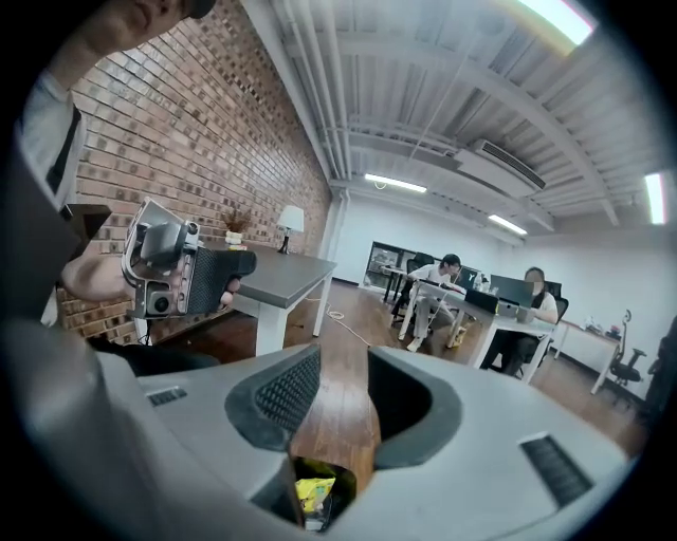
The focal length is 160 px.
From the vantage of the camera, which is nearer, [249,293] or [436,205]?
[249,293]

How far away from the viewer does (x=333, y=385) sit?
92.4cm

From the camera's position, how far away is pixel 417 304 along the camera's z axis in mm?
1695

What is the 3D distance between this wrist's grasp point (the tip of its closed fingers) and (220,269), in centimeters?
16.0

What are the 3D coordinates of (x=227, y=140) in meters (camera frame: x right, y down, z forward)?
(-0.792, -0.905, 0.802)

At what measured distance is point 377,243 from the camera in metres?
4.278

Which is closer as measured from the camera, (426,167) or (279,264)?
(279,264)

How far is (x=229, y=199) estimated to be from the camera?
103.3 centimetres

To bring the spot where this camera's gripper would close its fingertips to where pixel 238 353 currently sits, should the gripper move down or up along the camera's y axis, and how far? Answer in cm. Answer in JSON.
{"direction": "down", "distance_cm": 56.2}

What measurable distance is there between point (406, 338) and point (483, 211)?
3.978 meters

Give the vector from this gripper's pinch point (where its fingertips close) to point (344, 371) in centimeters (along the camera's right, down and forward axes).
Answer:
(3.9, 73.4, 97.8)

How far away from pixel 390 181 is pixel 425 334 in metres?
2.605

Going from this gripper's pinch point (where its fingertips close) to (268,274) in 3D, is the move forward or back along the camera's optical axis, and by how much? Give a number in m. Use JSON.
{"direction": "forward", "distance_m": 0.342}

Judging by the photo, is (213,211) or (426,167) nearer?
(213,211)

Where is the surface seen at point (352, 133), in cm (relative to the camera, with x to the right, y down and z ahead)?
(18.6, -196.6, 192.1)

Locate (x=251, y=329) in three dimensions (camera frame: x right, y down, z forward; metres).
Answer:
(-0.811, 0.562, 1.295)

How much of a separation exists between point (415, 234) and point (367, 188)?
5.780 ft

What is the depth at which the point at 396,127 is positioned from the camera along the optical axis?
6.056ft

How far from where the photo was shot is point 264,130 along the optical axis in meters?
1.101

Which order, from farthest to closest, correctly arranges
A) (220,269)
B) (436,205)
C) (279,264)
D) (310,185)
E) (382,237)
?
(382,237), (436,205), (310,185), (279,264), (220,269)

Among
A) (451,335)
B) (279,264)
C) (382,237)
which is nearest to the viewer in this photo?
(279,264)

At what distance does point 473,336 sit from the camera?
7.235 ft

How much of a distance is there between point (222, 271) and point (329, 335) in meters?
1.581

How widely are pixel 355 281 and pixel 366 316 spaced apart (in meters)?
2.012

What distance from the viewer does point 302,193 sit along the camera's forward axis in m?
2.320

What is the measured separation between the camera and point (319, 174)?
284.0cm

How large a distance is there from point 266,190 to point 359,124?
1800 millimetres
